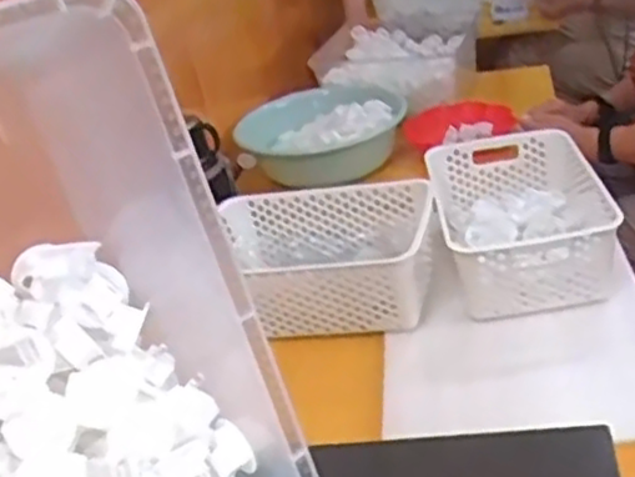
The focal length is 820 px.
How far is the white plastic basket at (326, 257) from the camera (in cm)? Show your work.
Edge pixels: (223, 228), (434, 228)
True span: about 27.7 cm
Apparent span = 434 - 223 = 211 px
Distance from the camera = focal length * true span / apparent span = 820 * 27.7 / 211 = 107.6 cm
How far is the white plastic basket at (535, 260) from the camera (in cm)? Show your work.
Edge pixels: (444, 240), (620, 210)
True span: about 24.0 cm
Apparent span = sqrt((620 - 444)^2 + (240 - 210)^2) = 179 px
Distance from the camera = focal length * true span / apparent span = 820 * 24.0 / 179 = 109.9 cm
